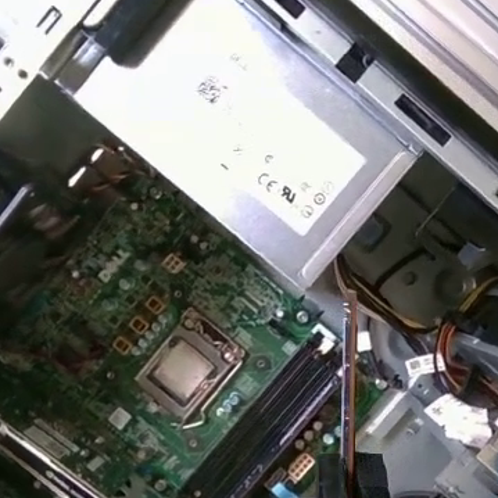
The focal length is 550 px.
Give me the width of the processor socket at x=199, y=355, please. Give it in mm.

67 mm

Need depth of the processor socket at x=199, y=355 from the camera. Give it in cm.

38.0 cm

